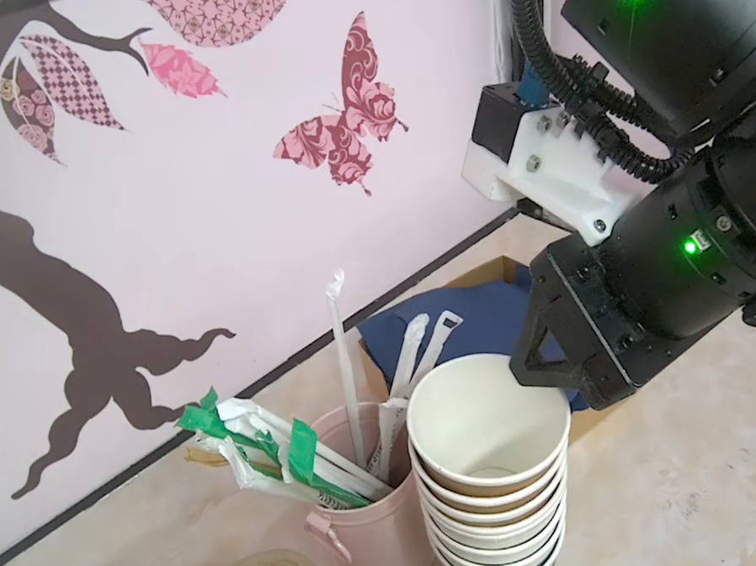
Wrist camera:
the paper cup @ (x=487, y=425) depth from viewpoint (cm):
33.0
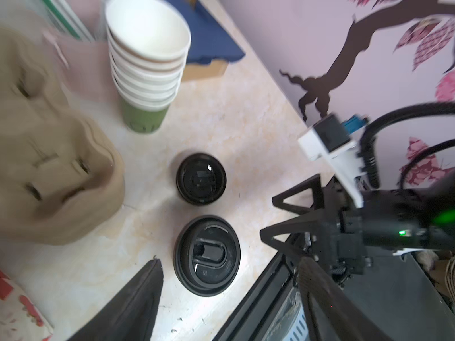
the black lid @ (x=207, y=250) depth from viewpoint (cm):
23.3
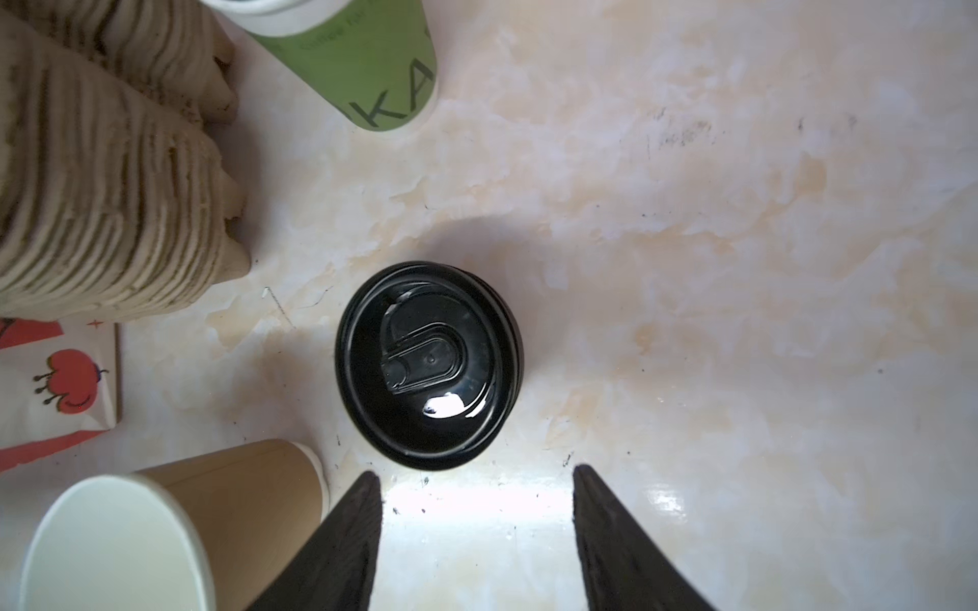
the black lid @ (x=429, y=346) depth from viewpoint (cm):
18.4
